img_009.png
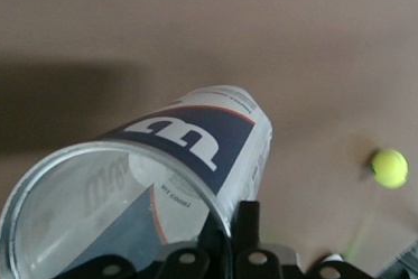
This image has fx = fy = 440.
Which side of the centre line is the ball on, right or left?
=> right
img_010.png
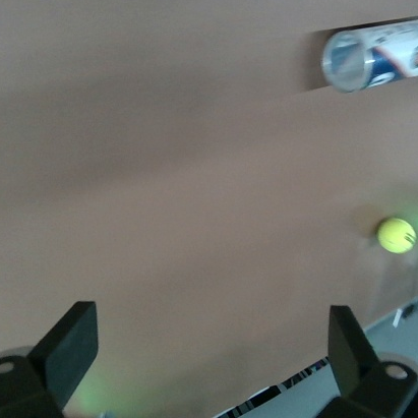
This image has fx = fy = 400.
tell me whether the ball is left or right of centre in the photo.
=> right
